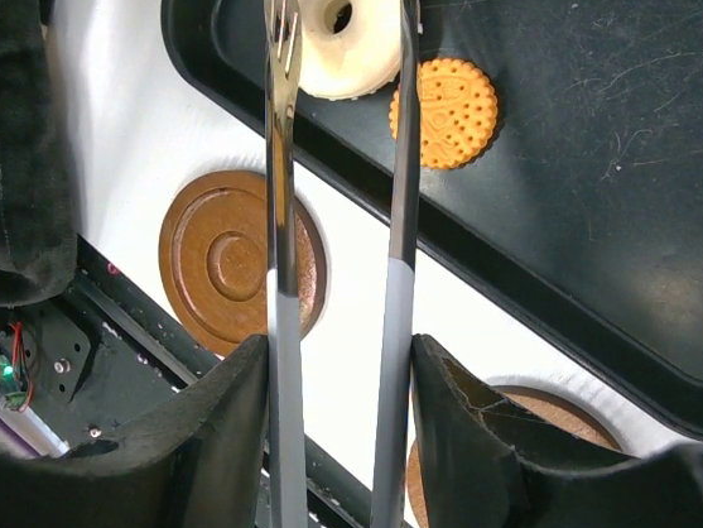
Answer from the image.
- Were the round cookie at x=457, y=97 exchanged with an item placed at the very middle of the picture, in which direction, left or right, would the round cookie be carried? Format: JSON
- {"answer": "left"}
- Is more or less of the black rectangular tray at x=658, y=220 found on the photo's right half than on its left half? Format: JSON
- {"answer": "more"}
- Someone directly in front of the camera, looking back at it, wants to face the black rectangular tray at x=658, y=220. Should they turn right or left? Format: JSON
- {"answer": "left"}
